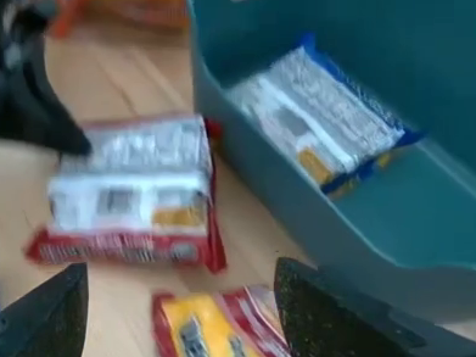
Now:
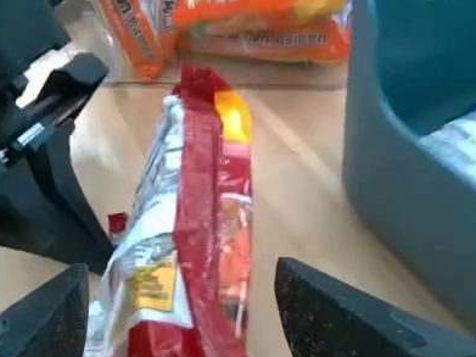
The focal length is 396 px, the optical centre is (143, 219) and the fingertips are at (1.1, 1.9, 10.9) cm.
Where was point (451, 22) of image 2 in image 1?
[251, 12]
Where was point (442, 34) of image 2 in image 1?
[247, 19]
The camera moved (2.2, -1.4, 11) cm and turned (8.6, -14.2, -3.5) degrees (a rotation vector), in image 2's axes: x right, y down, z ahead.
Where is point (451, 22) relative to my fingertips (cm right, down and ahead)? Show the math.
Match in image 1: (251, 12)
Lens distortion: small
Without the rotation = (251, 12) rotated by (-8.6, 14.2, 3.5) degrees = (367, 76)
Disparity in x = 367 − 451 = -84 px
Pixels from centre = 367 − 143 = 224 px
Depth = (focal length × move right − pixels from centre × move ahead) / disparity = (396 × 2.2 − 224 × 11) / (-84) = (871.2 − 2464) / (-84) = -1592.8 / (-84) = 19.0 cm
Right of the camera ≈ 15.0 cm
Down from the camera ≈ -9.6 cm
From the fingertips = (right, down, depth) − fingertips = (15.0, -9.6, 19.0) − (1.1, 1.9, 10.9) = (13.9, -11.5, 8.1) cm
Between the fingers? no
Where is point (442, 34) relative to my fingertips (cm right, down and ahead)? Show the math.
Match in image 1: (247, 19)
Lens distortion: small
Without the rotation = (247, 19) rotated by (-8.6, 14.2, 3.5) degrees = (362, 83)
Disparity in x = 362 − 442 = -80 px
Pixels from centre = 362 − 143 = 219 px
Depth = (focal length × move right − pixels from centre × move ahead) / disparity = (396 × 2.2 − 219 × 11) / (-80) = (871.2 − 2409) / (-80) = -1537.8 / (-80) = 19.2 cm
Right of the camera ≈ 14.7 cm
Down from the camera ≈ -9.1 cm
From the fingertips = (right, down, depth) − fingertips = (14.7, -9.1, 19.2) − (1.1, 1.9, 10.9) = (13.6, -11.0, 8.3) cm
Between the fingers? no
